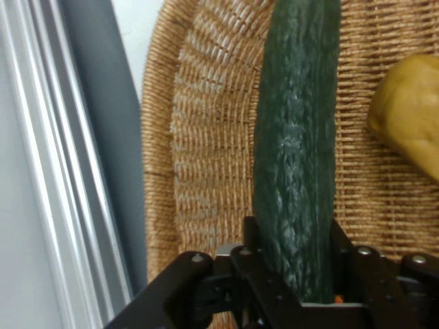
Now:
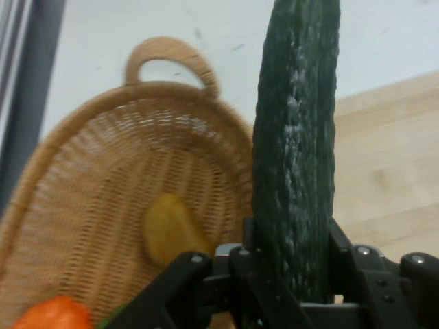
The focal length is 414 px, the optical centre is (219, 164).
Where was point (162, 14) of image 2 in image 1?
out of view
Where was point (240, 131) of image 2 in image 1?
out of view
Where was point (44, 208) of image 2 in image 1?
[192, 164]
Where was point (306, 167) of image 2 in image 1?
moved
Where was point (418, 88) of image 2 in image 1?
out of view
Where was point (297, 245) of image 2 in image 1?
moved
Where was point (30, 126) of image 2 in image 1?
[105, 77]
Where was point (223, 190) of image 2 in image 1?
out of view
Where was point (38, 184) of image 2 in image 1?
[170, 131]
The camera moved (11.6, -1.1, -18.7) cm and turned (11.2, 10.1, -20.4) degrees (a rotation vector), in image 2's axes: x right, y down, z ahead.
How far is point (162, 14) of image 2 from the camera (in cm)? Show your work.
Match in image 1: out of view, so can't triangulate
Depth by eye ≈ 57.3 cm
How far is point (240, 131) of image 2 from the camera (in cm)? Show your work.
Match in image 1: out of view, so can't triangulate
Depth by eye ≈ 40.7 cm
